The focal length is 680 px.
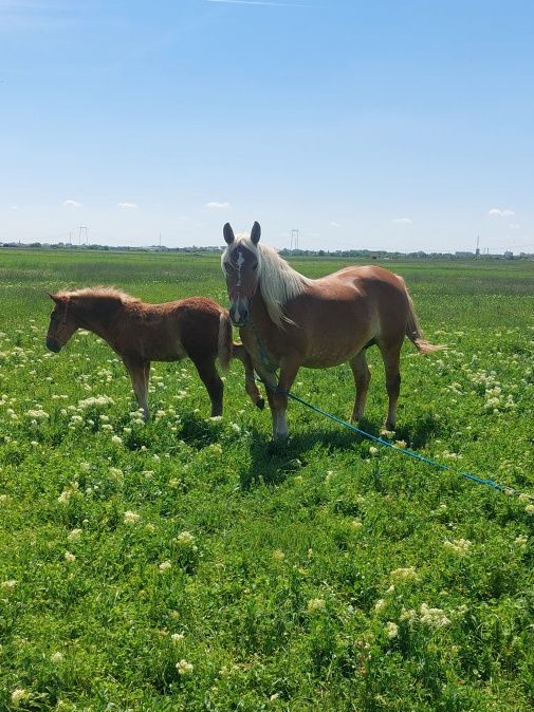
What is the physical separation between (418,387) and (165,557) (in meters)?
9.35

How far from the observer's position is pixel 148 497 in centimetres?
863

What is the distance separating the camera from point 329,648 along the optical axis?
5248 mm

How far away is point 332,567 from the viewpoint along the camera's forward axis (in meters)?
6.60

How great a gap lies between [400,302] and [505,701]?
27.4 ft

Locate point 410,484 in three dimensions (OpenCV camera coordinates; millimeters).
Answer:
(1880, 1689, 8721)

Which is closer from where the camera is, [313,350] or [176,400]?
[313,350]

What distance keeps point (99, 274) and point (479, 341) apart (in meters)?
45.4

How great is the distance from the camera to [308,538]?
7.34 meters

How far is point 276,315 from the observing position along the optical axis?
415 inches

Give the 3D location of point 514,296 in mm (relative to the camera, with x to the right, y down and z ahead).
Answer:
(16636, -3876, 46289)

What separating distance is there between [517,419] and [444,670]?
7.68 m

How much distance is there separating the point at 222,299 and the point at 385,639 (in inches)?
1164

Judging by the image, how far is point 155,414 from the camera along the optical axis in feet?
40.7

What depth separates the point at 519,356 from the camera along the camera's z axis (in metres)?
19.6

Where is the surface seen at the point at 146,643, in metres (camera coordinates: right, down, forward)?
(-0.98, 2.34, 5.30)

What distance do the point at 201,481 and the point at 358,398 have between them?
161 inches

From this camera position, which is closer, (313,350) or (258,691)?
(258,691)

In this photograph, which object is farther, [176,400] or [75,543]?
[176,400]

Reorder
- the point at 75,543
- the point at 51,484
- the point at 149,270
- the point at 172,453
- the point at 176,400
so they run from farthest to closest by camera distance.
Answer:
the point at 149,270, the point at 176,400, the point at 172,453, the point at 51,484, the point at 75,543

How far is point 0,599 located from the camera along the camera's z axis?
231 inches

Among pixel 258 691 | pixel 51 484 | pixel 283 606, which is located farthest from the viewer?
pixel 51 484

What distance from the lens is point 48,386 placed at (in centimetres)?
1442
